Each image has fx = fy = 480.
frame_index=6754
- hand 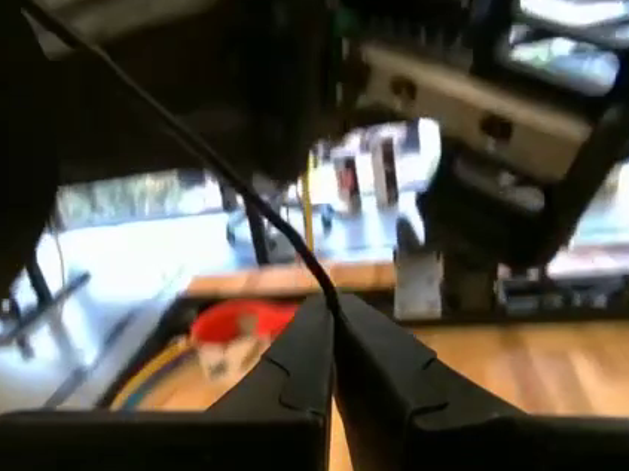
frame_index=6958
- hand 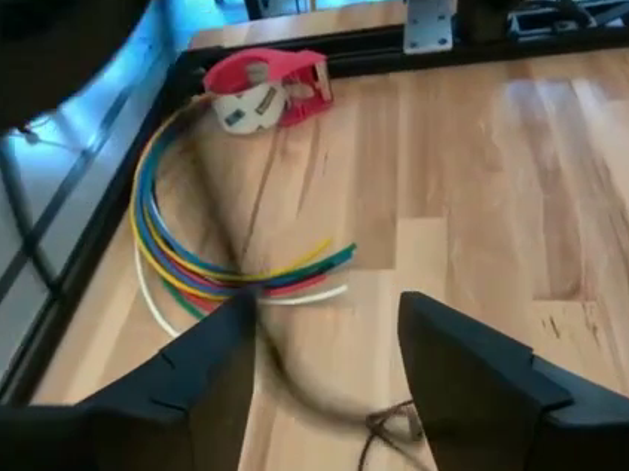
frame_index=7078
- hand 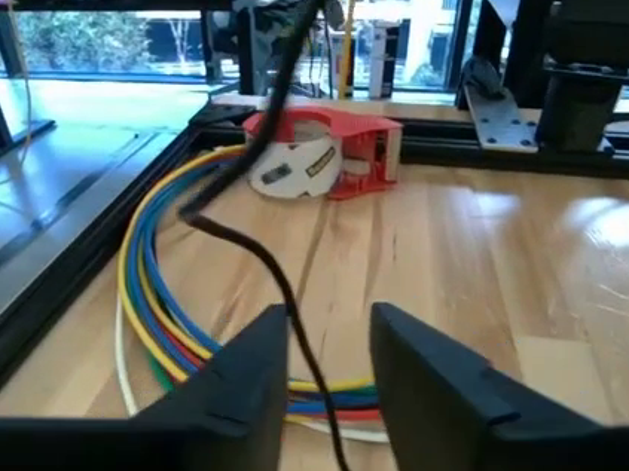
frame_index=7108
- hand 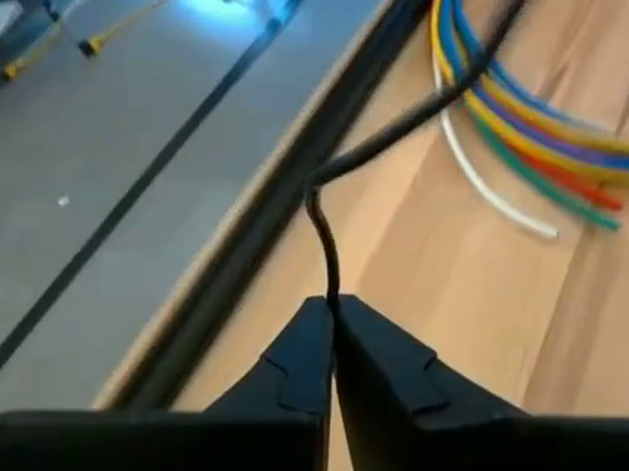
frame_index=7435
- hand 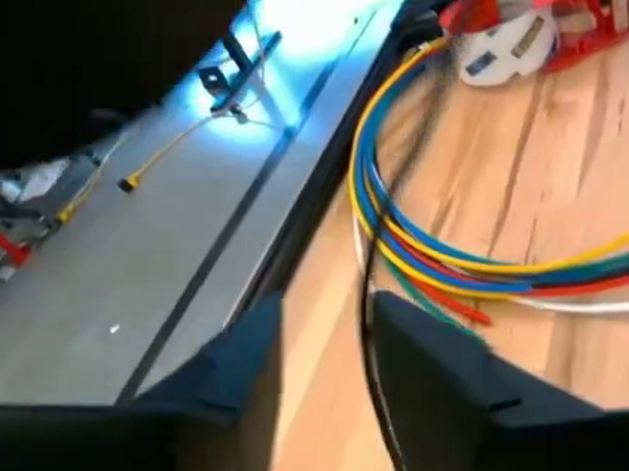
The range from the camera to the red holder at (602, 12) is 389 mm.
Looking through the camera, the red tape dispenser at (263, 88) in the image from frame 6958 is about 490 mm away.
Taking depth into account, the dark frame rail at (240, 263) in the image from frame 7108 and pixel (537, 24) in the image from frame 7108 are 253 mm apart.
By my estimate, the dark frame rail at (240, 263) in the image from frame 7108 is 258 mm from the camera.
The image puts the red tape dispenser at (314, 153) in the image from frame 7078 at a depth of 393 mm.
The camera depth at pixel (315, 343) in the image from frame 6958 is 345 mm.
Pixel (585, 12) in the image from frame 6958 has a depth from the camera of 492 mm.
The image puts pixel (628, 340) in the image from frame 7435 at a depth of 250 mm.
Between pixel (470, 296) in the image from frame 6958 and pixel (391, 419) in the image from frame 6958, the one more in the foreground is pixel (391, 419) in the image from frame 6958.
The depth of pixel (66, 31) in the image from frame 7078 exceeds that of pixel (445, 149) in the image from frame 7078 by 2711 mm.
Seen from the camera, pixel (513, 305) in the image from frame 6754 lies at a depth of 522 mm.
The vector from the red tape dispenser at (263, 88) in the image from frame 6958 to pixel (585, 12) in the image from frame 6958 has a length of 324 mm.
